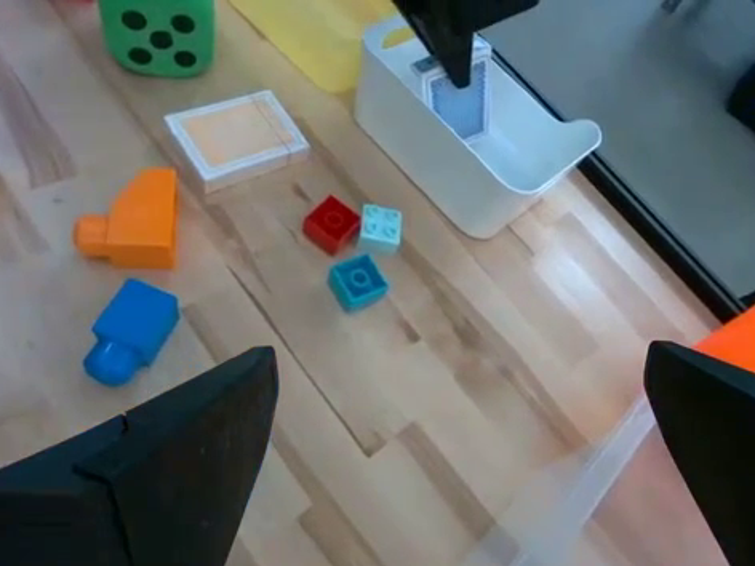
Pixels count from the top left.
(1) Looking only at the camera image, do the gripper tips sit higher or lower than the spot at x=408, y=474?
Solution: In the camera image, the gripper tips appear higher than the spot at x=408, y=474.
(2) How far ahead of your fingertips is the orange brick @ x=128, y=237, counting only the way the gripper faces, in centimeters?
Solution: 22.3 cm along the approach axis.
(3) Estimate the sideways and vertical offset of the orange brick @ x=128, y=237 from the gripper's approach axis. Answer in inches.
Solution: Move 7.9 in to the left and 1.3 in down.
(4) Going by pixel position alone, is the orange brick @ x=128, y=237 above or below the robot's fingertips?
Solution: The orange brick @ x=128, y=237 appears above the robot's fingertips in the photo.
